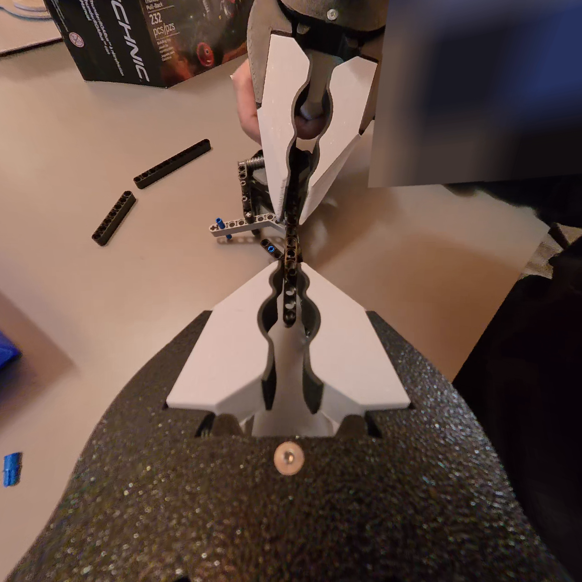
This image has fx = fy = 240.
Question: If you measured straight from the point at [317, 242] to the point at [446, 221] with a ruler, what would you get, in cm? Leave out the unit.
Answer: 14.2

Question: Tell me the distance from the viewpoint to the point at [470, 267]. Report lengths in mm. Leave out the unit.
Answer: 231

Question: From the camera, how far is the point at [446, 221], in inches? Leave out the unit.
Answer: 9.9

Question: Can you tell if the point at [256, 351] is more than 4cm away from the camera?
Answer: Yes.

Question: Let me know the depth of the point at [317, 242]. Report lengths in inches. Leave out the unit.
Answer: 8.9

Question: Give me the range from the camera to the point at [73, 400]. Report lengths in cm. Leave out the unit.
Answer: 15.4

